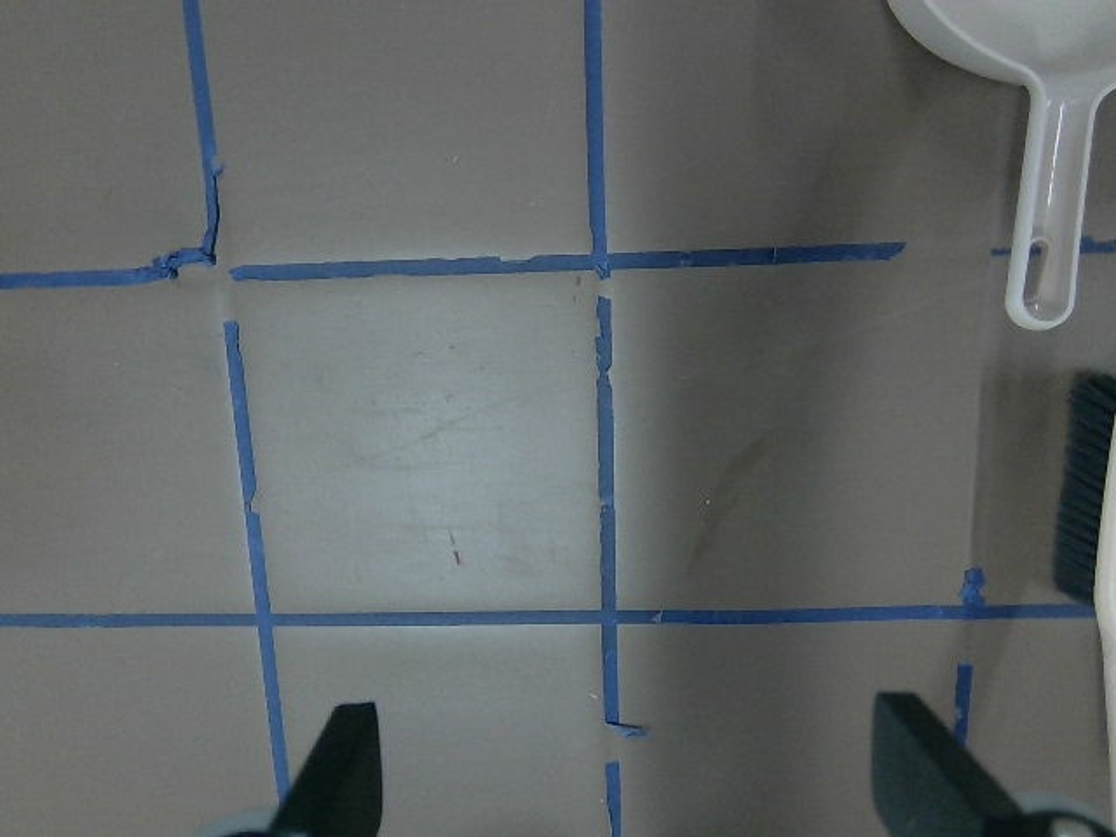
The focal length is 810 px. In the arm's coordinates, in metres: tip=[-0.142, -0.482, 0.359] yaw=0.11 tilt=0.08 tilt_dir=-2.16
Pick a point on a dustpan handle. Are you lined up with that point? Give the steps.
Dustpan handle: at (1059, 129)
Where the gripper would land: (614, 412)
Error right in the image ~ 0.232 m
Error up in the image ~ 0.157 m
Image right, in the arm's axes = (cos(yaw), sin(yaw)) = (cos(0.11), sin(0.11)) = (0.994, 0.110)
Image up, in the arm's axes = (-sin(yaw), cos(yaw)) = (-0.110, 0.994)
Move = error right * image right + error up * image up = 0.232 * (0.994, 0.110) + 0.157 * (-0.110, 0.994) = (0.213, 0.182) m
Target = tip + move = (-0.142, -0.482) + (0.213, 0.182) = (0.071, -0.300) m
Length of the move = sqrt(0.213**2 + 0.182**2) = 0.280 m
Lined up (within 0.02 m)? 0.280 >= 0.02, so no
